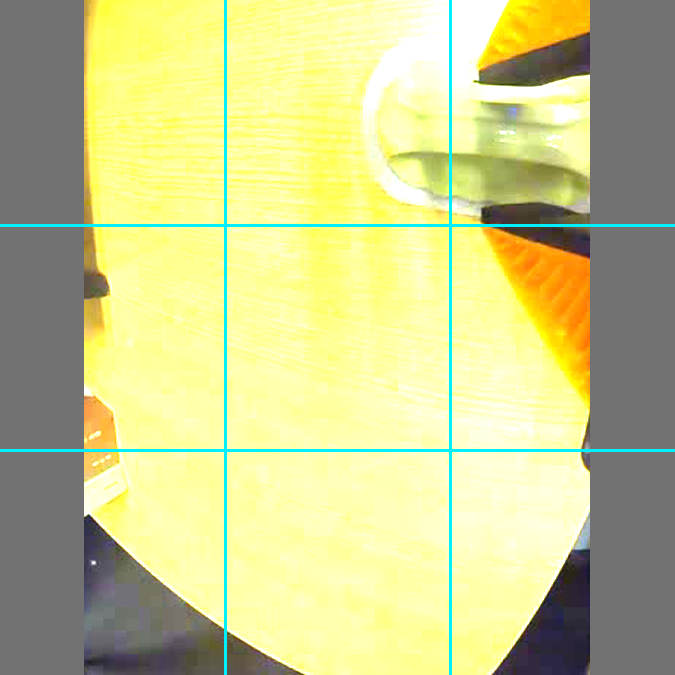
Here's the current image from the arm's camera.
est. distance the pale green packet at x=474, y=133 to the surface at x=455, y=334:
98 mm
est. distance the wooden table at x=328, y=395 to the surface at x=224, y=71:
189 mm
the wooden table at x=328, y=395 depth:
268 mm
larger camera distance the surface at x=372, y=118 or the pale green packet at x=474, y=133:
the surface at x=372, y=118
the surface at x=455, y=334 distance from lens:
222 mm
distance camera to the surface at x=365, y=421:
264 mm
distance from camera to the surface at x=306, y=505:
314 mm
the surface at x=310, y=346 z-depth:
261 mm
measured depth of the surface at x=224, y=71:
222 mm
